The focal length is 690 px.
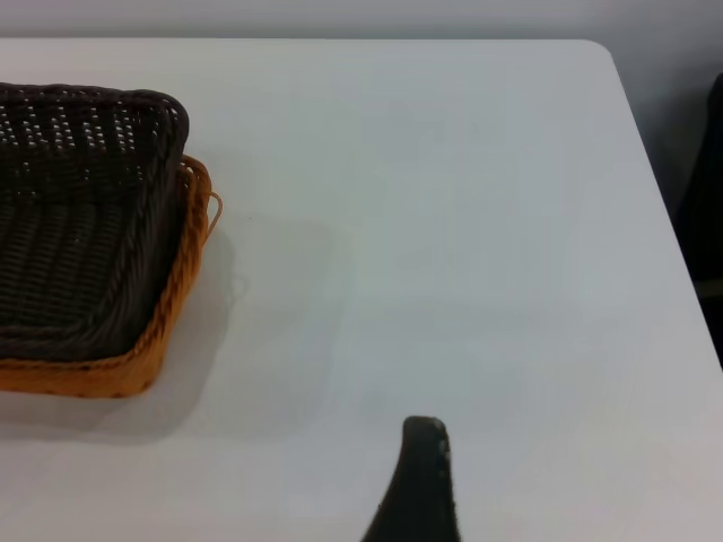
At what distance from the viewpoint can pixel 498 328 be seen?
0.541 metres

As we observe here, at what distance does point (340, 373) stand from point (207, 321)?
11.5cm

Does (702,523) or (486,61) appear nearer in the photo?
(702,523)

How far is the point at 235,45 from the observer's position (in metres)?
0.737

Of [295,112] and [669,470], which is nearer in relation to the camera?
[669,470]

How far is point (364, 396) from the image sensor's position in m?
0.507

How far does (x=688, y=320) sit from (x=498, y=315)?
14.9 cm

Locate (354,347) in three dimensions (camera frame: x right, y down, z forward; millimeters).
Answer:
(-1, 55, 531)

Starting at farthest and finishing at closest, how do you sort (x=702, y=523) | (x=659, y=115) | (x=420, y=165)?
1. (x=659, y=115)
2. (x=420, y=165)
3. (x=702, y=523)

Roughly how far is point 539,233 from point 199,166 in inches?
11.42

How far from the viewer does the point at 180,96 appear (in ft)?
2.264

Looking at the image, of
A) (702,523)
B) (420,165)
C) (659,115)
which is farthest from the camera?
(659,115)

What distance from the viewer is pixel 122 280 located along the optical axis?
40.7 centimetres

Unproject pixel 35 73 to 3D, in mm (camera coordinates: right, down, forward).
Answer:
(-327, -208, 709)

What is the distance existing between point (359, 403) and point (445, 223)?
186mm

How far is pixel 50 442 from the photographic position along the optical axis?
0.487m

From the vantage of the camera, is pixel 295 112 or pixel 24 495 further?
pixel 295 112

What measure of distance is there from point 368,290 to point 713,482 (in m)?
0.281

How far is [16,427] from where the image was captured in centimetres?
49.3

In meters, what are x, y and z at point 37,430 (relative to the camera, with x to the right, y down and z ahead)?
(-0.226, 0.109, 0.492)

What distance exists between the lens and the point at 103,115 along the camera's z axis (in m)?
0.501

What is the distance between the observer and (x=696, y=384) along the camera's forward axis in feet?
1.692

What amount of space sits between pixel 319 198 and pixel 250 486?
0.261m
